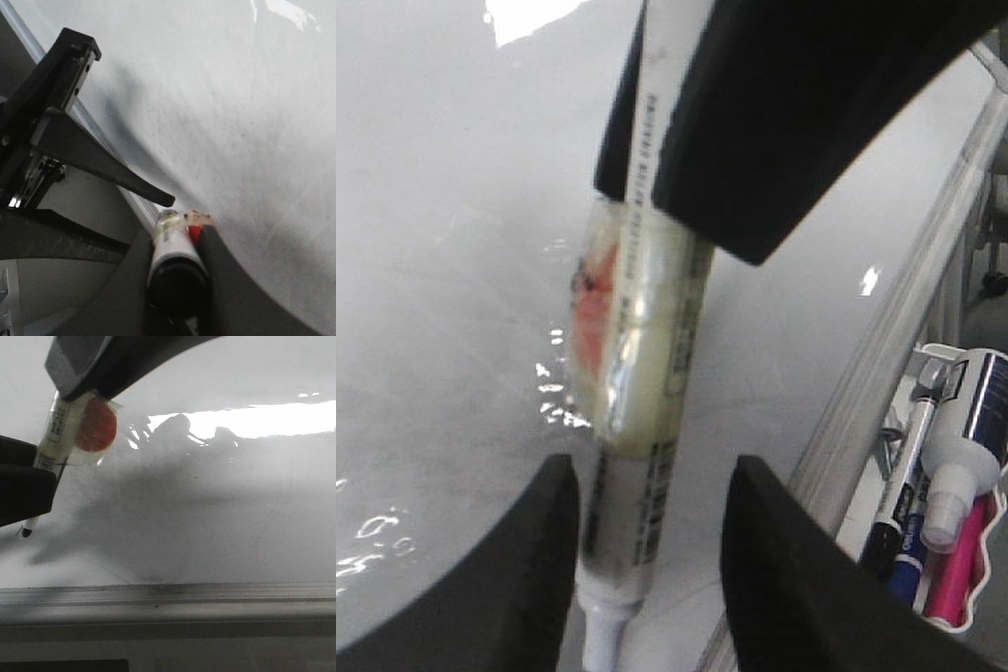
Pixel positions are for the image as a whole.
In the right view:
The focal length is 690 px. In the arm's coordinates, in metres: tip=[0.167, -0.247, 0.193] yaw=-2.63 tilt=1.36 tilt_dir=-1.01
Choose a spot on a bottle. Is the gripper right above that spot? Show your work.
Bottle: pixel (973, 421)
Spot straight below the gripper: (649, 504)
Gap right in the picture ~ 0.154 m
Gap up in the picture ~ 0.225 m
Picture right, in the arm's axes = (cos(yaw), sin(yaw)) = (cos(-2.63), sin(-2.63)) = (-0.872, -0.490)
Picture up, in the arm's axes = (-sin(yaw), cos(yaw)) = (0.490, -0.872)
Move = gap right * picture right + gap up * picture up = 0.154 * (-0.872, -0.490) + 0.225 * (0.490, -0.872) = (-0.024, -0.272) m
Target = tip + move = (0.167, -0.247) + (-0.024, -0.272) = (0.143, -0.519) m
Distance to move = sqrt((-0.024)**2 + (-0.272)**2) = 0.273 m
Lined up (within 0.02 m)? 0.273 >= 0.02, so no
